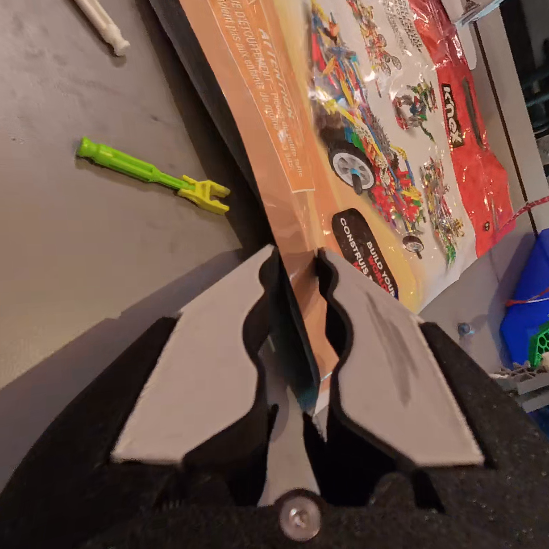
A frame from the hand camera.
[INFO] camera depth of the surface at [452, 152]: 29.7 centimetres
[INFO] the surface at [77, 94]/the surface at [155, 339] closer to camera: the surface at [155, 339]
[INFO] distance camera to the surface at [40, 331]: 10.3 centimetres
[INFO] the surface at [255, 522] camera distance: 5.0 centimetres
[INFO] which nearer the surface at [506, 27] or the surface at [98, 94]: the surface at [98, 94]
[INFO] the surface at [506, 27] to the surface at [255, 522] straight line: 159.9 centimetres
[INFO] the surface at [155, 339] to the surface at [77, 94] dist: 8.5 centimetres
